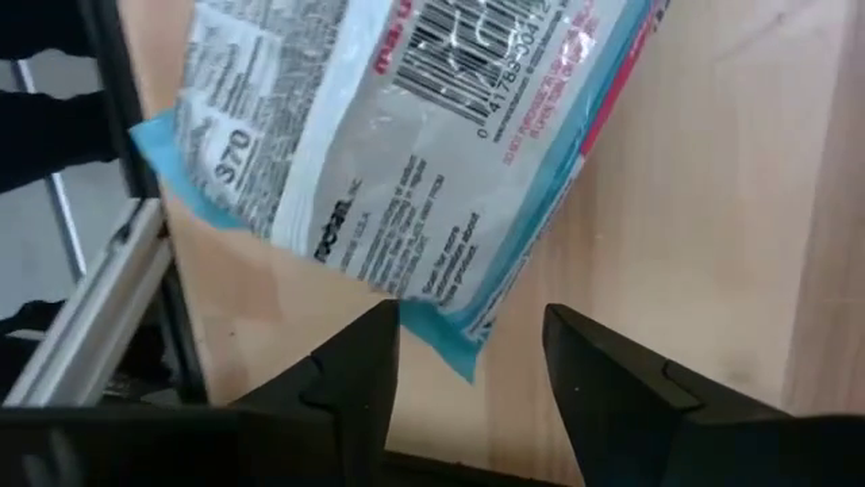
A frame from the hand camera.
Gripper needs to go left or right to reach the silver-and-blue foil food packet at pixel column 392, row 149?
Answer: left
